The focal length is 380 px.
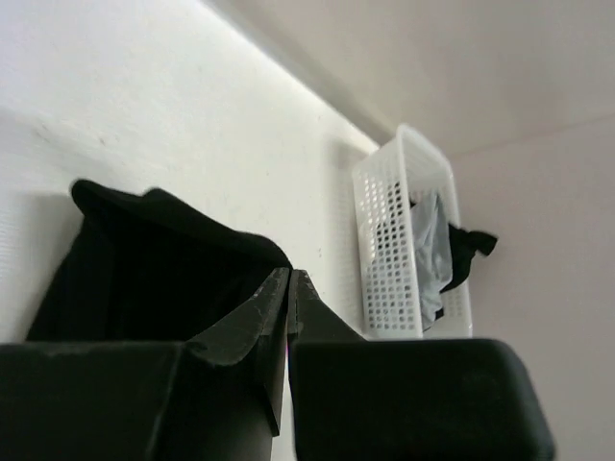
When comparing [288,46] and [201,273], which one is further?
[288,46]

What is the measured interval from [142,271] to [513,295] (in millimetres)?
665

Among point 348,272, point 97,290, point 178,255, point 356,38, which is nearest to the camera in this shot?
point 97,290

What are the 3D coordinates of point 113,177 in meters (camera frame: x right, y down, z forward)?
(-0.149, -0.047, 0.297)

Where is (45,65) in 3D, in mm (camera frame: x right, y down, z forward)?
(-185, -123, 269)

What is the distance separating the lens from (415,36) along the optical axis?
18.60 inches

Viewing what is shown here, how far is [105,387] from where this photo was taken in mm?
31

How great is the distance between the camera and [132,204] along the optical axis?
0.924ft

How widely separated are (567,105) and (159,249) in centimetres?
67.9

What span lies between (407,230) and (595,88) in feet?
1.26

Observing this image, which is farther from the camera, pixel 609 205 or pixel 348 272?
pixel 609 205

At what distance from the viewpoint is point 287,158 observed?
488mm

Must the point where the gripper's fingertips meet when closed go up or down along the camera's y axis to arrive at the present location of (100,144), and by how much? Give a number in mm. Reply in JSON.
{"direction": "up", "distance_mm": 88}

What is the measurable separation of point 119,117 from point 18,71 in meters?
0.07

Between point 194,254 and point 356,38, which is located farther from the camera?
point 356,38

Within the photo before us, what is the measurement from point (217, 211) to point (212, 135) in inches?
3.16

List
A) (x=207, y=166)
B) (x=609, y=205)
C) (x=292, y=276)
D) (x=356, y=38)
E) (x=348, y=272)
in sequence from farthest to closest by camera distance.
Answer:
(x=609, y=205)
(x=348, y=272)
(x=356, y=38)
(x=207, y=166)
(x=292, y=276)

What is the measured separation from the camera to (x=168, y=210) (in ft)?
1.00

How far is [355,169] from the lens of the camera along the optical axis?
61.4cm

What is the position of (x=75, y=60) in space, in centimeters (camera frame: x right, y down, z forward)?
(-17.4, -13.6, 28.6)

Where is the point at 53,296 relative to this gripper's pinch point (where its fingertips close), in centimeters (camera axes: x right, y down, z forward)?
(-15.9, 2.3, 9.6)

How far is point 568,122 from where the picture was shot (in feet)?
2.18

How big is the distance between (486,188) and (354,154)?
0.31 m

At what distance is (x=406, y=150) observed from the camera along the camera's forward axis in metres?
0.61

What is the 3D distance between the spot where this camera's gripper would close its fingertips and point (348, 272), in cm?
42.5

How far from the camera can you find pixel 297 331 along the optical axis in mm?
83

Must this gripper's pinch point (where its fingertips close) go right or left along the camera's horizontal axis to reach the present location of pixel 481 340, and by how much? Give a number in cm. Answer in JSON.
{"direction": "right", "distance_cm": 2.2}
